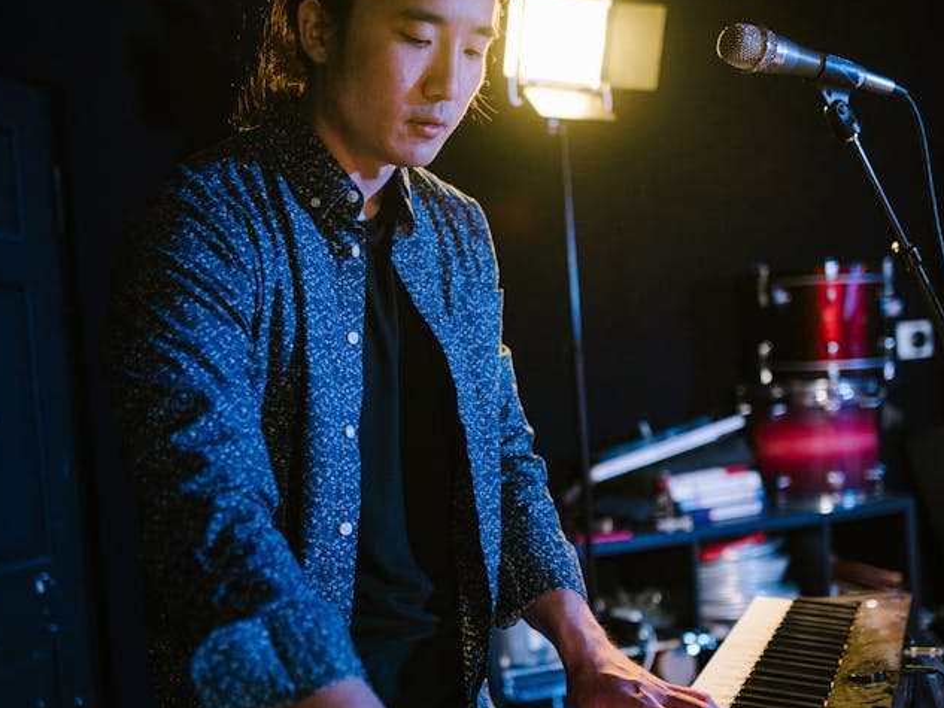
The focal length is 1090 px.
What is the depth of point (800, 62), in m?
1.48
